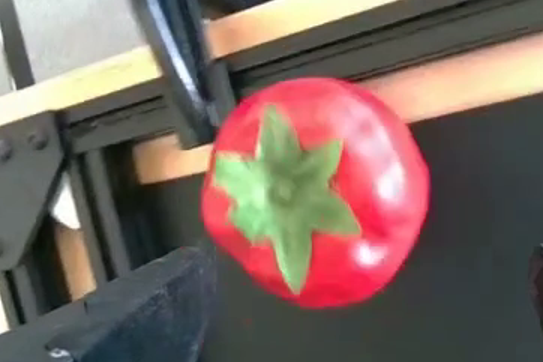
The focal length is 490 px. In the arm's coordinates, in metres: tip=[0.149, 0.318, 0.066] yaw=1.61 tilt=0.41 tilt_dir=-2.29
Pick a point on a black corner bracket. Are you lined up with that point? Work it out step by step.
Black corner bracket: pixel (168, 14)
Where the gripper would land: (390, 251)
Error right in the picture ≈ -0.076 m
Error up in the picture ≈ 0.072 m
Picture right, in the arm's axes = (cos(yaw), sin(yaw)) = (cos(1.61), sin(1.61)) = (-0.039, 0.999)
Picture up, in the arm's axes = (-sin(yaw), cos(yaw)) = (-0.999, -0.039)
Move = error right × picture right + error up × picture up = -0.076 × (-0.039, 0.999) + 0.072 × (-0.999, -0.039) = (-0.069, -0.079) m
New position = tip + move = (0.149, 0.318) + (-0.069, -0.079) = (0.080, 0.239) m
Length of the move = √((-0.069)² + (-0.079)²) = 0.105 m
Lined up (within 0.02 m)? 0.105 ≥ 0.02, so no
